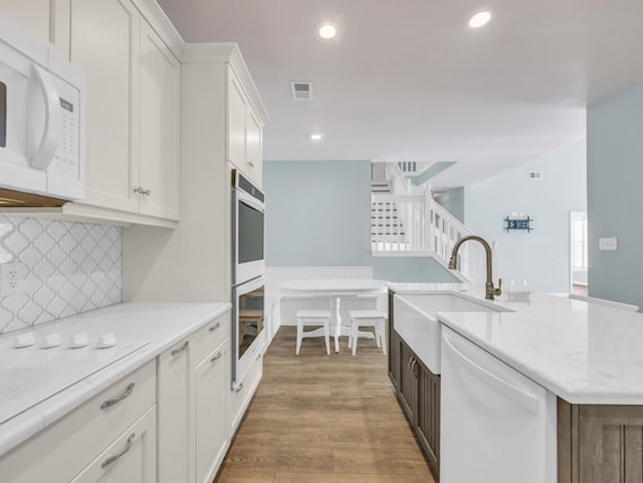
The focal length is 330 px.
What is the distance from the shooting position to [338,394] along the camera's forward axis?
273 cm

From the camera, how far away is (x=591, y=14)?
2.00 meters

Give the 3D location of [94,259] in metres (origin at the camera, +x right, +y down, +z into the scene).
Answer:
(-1.18, 0.09, 1.66)

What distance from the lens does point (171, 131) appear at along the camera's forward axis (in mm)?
1777

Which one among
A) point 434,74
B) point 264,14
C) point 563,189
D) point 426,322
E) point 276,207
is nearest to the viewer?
point 426,322

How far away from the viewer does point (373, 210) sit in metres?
5.73

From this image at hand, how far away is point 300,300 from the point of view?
16.2 ft

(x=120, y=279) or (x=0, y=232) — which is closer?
(x=0, y=232)

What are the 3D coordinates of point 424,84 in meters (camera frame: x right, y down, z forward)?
(0.88, -1.34, 2.79)

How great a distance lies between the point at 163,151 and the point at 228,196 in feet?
1.33

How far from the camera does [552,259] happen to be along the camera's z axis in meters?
7.00

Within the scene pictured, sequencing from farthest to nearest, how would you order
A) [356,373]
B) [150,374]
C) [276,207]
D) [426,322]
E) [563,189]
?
[563,189]
[276,207]
[356,373]
[426,322]
[150,374]

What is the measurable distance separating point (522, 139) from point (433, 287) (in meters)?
2.98

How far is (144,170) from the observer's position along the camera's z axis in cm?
153

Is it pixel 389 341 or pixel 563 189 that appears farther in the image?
pixel 563 189

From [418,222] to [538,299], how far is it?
369 cm

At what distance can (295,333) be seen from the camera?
4.55 m

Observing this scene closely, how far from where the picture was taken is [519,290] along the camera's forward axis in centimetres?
184

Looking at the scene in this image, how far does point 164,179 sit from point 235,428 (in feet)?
5.07

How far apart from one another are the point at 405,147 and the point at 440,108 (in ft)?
4.20

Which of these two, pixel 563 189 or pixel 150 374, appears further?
pixel 563 189

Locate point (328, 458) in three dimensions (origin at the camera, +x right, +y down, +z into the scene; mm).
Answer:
(39, 1282, 1922)

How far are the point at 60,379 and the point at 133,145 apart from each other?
3.34ft
